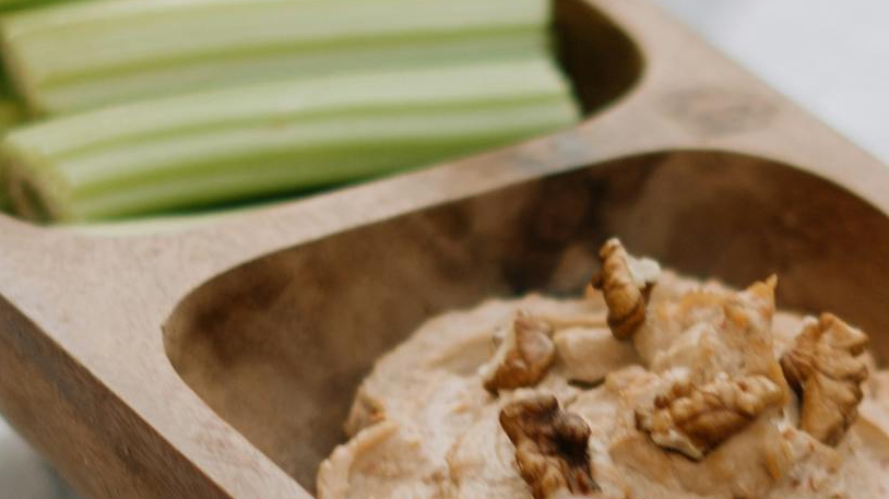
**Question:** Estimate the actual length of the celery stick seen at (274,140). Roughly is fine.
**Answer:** Probably 90 millimetres.

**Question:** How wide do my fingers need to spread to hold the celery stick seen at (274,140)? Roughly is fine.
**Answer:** The celery stick seen at (274,140): about 17 millimetres.

